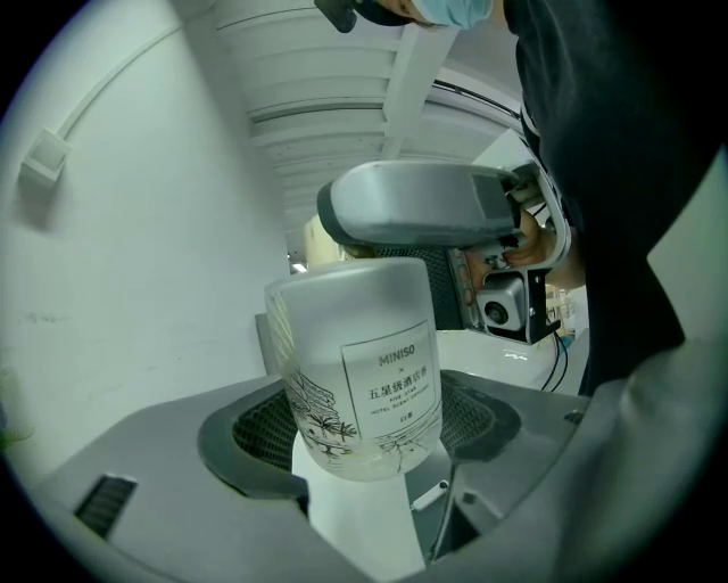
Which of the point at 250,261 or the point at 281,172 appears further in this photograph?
the point at 281,172

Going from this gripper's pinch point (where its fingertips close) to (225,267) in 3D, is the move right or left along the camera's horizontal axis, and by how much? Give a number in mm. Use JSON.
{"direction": "left", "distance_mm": 745}

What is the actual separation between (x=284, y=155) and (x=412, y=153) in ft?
5.454

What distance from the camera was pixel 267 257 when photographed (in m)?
1.421

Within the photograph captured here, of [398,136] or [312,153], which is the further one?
[312,153]

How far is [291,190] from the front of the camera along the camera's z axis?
2.320 metres

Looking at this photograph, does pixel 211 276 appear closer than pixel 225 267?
Yes

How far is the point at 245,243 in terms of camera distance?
101.2 centimetres

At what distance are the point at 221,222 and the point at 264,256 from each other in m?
0.622

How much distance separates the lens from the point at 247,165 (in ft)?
3.422

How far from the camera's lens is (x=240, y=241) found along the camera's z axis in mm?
946

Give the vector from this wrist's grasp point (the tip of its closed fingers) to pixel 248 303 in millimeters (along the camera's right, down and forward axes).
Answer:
(-741, 41, 849)

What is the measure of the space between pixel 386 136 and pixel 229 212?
158.6cm

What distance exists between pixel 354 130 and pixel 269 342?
1.940 meters

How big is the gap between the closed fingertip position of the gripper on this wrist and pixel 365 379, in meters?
0.067

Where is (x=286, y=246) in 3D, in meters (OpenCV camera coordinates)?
(-1.055, -0.561, 2.143)

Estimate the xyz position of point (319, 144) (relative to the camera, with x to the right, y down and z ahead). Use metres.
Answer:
(-0.525, -1.650, 1.585)

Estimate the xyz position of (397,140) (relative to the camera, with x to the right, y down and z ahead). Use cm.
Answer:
(34.0, -155.2, 145.8)

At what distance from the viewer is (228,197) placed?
2.613ft

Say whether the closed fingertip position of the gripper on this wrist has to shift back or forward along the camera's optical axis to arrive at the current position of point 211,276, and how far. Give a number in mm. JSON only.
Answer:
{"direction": "forward", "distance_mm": 518}

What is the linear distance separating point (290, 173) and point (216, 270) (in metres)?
1.963

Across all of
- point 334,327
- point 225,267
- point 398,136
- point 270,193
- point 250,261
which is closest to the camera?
point 334,327

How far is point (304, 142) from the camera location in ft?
4.961

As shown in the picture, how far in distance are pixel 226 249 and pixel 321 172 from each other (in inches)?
75.99

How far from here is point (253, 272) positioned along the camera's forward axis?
3.566 feet

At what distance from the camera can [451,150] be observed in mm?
1935

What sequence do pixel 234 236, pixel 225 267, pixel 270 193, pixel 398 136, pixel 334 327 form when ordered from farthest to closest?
pixel 270 193
pixel 398 136
pixel 234 236
pixel 225 267
pixel 334 327
